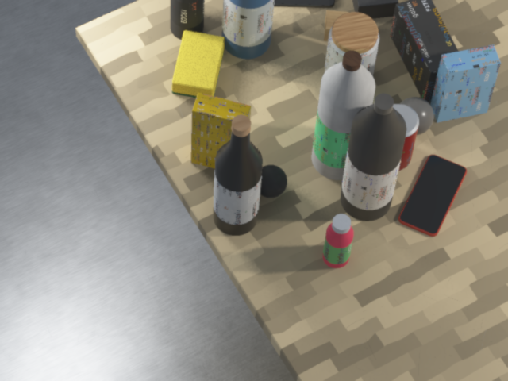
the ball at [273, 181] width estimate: 4 cm
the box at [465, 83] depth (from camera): 320 cm
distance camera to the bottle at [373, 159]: 302 cm
